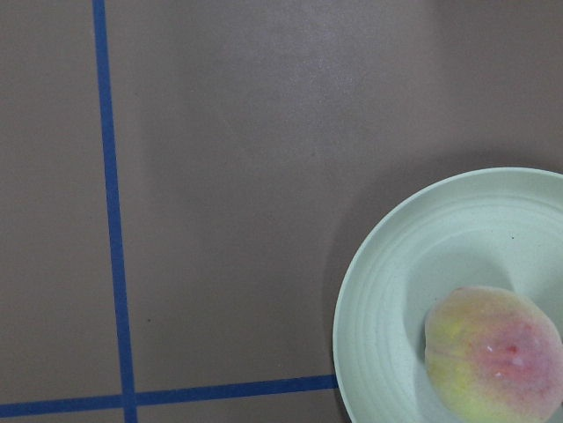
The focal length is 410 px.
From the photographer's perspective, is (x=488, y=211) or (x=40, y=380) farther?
(x=40, y=380)

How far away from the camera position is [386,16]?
0.306 meters

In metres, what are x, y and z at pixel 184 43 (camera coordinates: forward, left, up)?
(0.316, 0.076, 0.130)

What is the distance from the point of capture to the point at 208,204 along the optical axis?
309 mm

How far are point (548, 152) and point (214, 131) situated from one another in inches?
9.67

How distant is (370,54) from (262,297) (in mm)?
199

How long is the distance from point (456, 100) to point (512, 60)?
0.050 metres

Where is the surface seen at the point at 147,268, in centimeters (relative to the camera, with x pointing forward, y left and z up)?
(31.0, 10.2, -4.4)

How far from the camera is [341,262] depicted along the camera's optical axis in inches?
11.77

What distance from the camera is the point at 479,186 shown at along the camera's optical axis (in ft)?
0.904

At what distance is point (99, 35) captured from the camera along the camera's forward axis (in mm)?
321

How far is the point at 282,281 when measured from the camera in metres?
0.302

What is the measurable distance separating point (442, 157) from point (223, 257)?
0.179m

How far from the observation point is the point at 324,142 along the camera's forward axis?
30.5cm

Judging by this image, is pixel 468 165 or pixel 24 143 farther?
pixel 24 143

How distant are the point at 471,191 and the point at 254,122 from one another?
0.163m

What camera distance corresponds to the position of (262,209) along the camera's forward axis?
0.305 m

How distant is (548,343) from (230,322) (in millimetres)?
201

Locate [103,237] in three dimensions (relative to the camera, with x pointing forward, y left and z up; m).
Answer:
(0.313, 0.138, -0.021)

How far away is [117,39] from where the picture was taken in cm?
32.0
